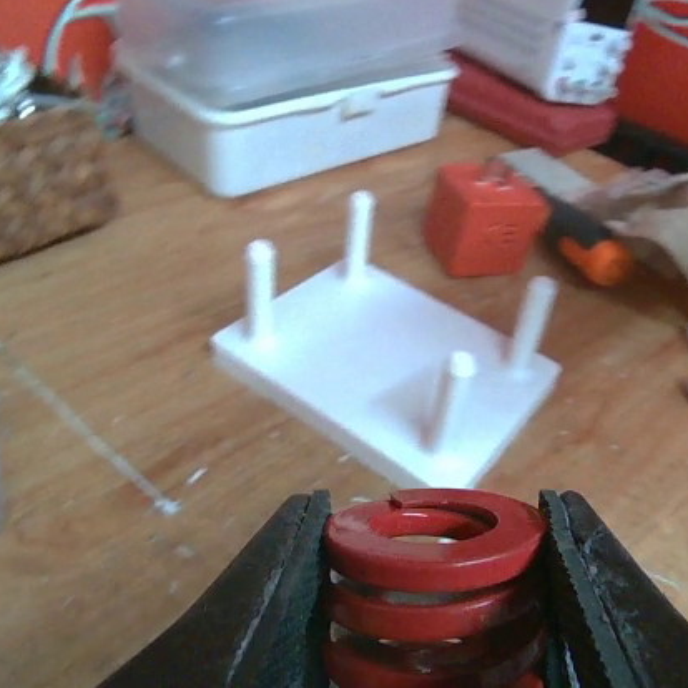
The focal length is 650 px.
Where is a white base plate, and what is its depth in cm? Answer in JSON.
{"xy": [371, 348], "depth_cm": 36.3}
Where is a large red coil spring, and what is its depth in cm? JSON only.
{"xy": [434, 564], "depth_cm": 7.3}
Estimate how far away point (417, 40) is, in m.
0.558
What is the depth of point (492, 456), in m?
0.317
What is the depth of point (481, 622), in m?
0.074
